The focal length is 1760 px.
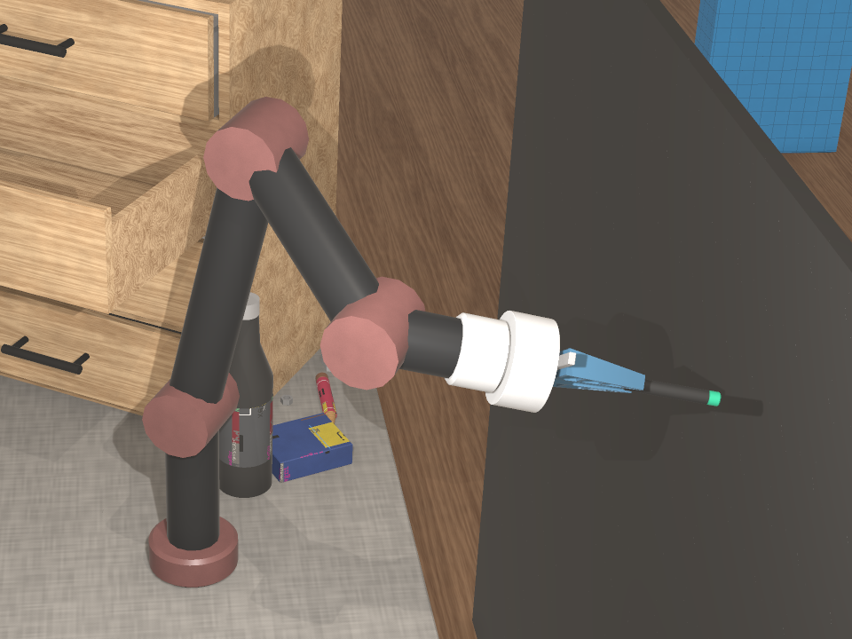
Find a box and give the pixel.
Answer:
[308,447]

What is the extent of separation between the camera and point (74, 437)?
2.002m

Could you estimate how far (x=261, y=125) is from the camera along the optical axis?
60.17 inches

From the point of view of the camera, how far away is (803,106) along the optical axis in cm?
500.2

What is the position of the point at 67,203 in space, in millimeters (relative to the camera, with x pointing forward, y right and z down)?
(1672, -340, -110)

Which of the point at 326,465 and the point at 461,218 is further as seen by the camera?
the point at 461,218

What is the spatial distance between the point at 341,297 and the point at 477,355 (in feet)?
0.408

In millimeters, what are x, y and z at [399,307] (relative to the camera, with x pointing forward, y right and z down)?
(1476, -22, -10)

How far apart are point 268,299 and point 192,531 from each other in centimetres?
35.1

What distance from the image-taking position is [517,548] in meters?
2.762

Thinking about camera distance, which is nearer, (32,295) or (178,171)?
(178,171)

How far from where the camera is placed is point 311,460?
1952 mm

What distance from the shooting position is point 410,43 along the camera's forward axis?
567.7 cm

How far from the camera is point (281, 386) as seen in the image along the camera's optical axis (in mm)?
2117

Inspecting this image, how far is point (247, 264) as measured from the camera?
160.6cm

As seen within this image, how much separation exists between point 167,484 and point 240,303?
23.2 cm

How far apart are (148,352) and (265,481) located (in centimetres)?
20.6
